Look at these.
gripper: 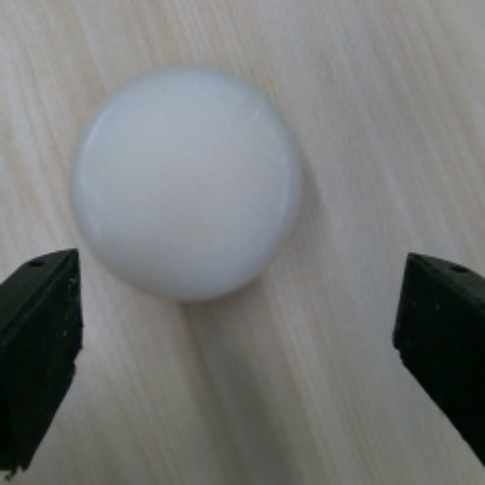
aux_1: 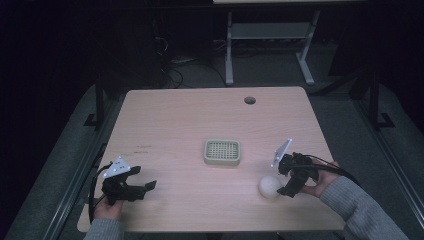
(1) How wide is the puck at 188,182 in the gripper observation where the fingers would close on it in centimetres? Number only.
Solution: 6.0
